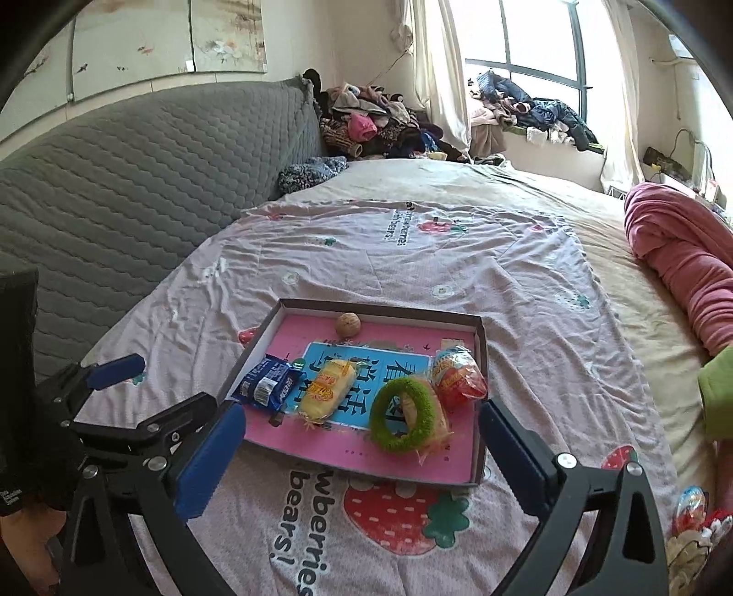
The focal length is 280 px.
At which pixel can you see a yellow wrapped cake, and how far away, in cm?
(328, 389), 30.6 cm

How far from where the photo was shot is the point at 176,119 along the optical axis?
1.912ft

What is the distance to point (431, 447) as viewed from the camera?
0.248 metres

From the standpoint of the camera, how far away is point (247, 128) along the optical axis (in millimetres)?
884

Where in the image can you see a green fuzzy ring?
[403,415]

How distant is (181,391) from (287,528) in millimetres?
256

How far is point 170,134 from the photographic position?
1.894 feet

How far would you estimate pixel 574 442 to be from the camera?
0.770 ft

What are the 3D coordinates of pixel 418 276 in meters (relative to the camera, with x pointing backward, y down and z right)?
(-0.477, -0.077, 0.093)

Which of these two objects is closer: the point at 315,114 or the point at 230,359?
the point at 230,359

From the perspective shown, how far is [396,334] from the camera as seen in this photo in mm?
395

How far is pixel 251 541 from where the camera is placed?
201 mm

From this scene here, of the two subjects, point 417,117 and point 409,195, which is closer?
point 409,195

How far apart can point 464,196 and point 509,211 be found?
0.201 meters

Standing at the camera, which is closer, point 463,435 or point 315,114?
point 463,435

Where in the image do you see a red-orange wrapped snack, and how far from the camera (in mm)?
(458,378), 274 mm

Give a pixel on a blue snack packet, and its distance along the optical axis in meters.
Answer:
(268, 384), 0.318 meters

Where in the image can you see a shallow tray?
[461, 441]

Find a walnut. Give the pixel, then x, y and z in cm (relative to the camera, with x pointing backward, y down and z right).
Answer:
(347, 324), at (-38.7, 0.6, -2.2)

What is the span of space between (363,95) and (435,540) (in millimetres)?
2176

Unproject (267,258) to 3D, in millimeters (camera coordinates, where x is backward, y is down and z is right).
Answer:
(-587, -137, -214)

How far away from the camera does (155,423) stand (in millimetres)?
107

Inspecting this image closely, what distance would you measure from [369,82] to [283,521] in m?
2.755
